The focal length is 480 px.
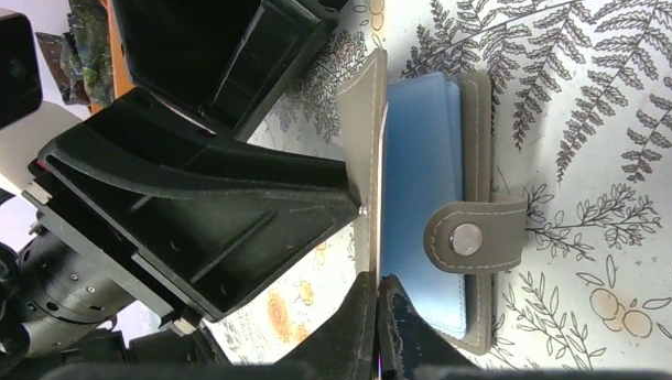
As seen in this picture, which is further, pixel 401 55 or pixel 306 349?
pixel 401 55

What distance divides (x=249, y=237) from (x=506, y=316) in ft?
0.37

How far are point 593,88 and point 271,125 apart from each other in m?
0.21

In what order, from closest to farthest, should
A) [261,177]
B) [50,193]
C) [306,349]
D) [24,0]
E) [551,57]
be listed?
1. [306,349]
2. [551,57]
3. [50,193]
4. [261,177]
5. [24,0]

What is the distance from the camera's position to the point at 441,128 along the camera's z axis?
0.526 ft

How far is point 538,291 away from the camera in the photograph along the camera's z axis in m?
0.15

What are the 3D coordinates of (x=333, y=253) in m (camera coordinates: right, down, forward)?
(-0.001, 0.036, 0.266)

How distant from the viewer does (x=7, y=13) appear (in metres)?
0.21

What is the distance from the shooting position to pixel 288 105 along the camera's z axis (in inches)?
11.37

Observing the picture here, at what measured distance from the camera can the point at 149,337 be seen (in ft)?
1.74

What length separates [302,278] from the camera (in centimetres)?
30.4

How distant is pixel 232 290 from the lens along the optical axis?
0.22m

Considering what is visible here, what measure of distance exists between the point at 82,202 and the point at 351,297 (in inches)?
5.79

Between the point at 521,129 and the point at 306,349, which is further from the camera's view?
the point at 521,129

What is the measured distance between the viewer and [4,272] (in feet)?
0.79

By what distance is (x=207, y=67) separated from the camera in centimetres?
28.4

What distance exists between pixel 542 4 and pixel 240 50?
13.4 cm

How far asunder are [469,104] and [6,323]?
9.53 inches

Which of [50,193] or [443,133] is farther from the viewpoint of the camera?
[50,193]

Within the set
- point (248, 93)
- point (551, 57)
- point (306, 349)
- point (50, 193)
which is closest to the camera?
point (306, 349)

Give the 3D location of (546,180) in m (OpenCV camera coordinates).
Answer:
(0.067, -0.003, 0.146)

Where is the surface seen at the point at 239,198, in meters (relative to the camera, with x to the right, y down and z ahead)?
(-0.040, 0.004, 0.204)

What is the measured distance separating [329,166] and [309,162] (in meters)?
0.01
